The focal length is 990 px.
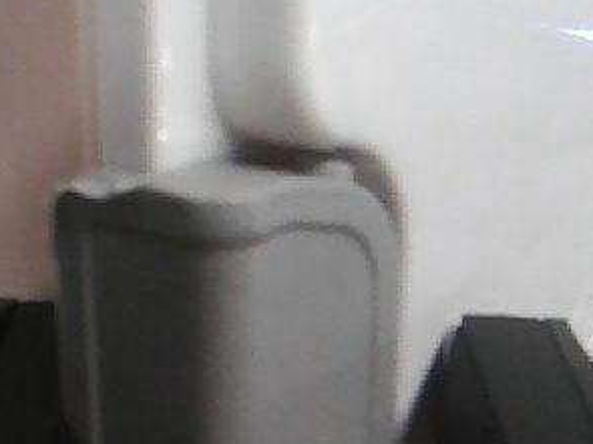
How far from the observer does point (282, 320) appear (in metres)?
0.092

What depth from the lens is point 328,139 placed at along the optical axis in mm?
101

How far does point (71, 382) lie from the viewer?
0.310ft

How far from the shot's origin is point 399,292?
11.0 centimetres

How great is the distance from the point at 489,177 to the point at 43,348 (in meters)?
0.061

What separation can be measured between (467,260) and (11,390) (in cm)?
6.1

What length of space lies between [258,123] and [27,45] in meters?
0.027

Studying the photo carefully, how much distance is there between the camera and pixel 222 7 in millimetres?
97

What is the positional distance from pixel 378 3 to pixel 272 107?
0.053 ft

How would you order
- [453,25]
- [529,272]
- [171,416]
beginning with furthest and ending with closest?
[529,272]
[453,25]
[171,416]

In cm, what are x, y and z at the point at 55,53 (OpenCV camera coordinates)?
(-2.5, -1.8, 10.2)

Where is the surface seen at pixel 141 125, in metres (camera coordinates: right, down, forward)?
(-0.016, -0.010, 0.098)

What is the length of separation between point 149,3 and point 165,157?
0.61 inches

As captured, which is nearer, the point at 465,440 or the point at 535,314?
the point at 465,440

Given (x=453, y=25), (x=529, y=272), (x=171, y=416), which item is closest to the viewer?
(x=171, y=416)

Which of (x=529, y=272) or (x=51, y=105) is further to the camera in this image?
(x=529, y=272)

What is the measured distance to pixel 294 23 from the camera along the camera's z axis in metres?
0.095

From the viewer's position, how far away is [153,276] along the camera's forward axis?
0.087 metres

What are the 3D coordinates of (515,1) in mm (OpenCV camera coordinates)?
(28, -28, 125)

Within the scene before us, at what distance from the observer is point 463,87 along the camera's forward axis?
0.118 m

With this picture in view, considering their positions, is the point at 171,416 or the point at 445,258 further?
the point at 445,258

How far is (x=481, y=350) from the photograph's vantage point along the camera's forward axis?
0.106 meters
